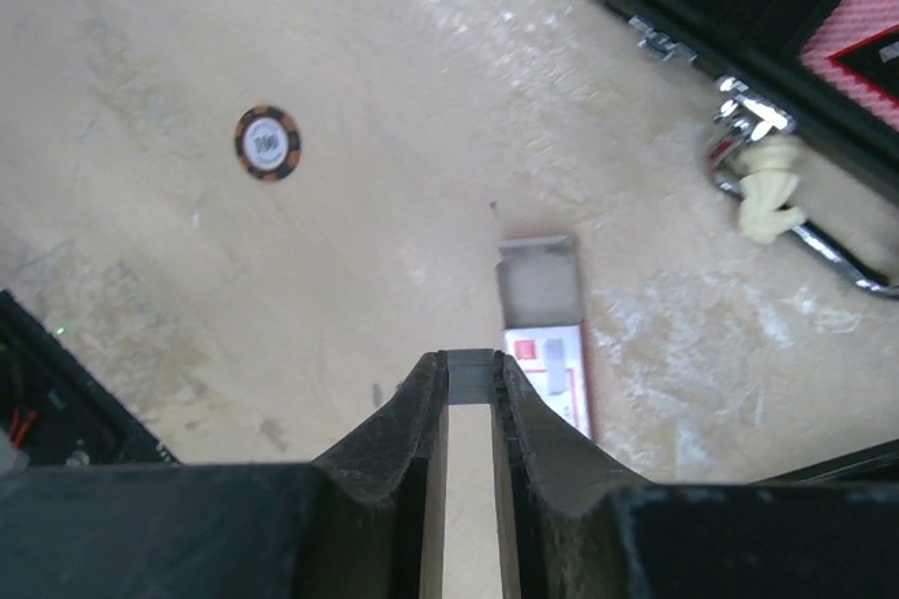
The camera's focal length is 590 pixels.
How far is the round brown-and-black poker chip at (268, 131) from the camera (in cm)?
30.7
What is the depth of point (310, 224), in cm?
32.2
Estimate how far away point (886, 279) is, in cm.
24.3
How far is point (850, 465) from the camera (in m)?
0.265
